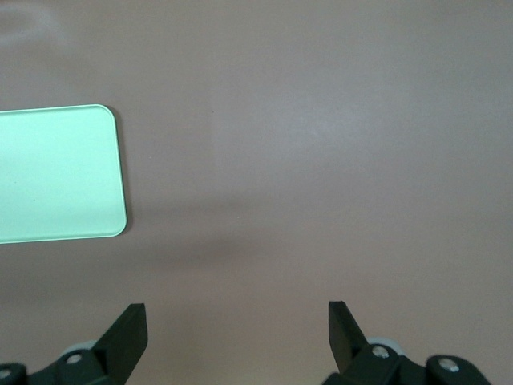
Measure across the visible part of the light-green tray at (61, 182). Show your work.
Physical size ≈ 26.6 cm
Opposite edges: (55, 108), (63, 238)
Apparent size = √((63 - 55)² + (238 - 108)²) = 130 px
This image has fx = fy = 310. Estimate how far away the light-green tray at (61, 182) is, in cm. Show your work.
Distance = focal length × physical size / apparent size = 310 × 26.6 / 130 = 63.4 cm
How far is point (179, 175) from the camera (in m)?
0.630
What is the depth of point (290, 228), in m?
0.638
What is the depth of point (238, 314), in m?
0.663
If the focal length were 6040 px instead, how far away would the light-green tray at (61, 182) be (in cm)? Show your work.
Distance = focal length × physical size / apparent size = 6040 × 26.6 / 130 = 1235.9 cm
